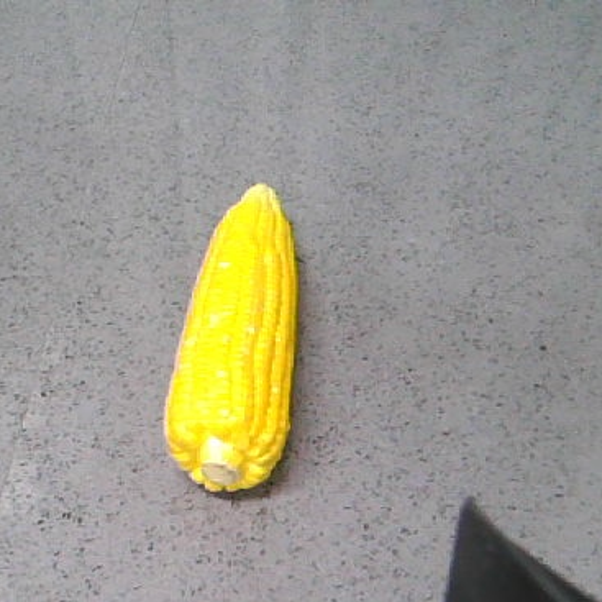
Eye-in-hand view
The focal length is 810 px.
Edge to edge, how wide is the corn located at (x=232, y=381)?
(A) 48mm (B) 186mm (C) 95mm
A
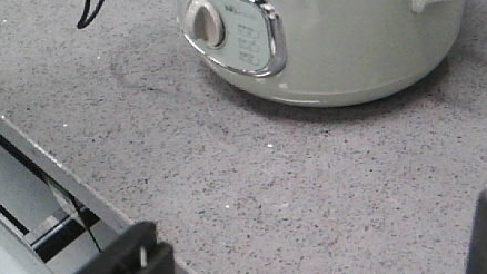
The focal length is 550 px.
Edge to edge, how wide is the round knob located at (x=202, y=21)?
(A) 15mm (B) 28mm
B
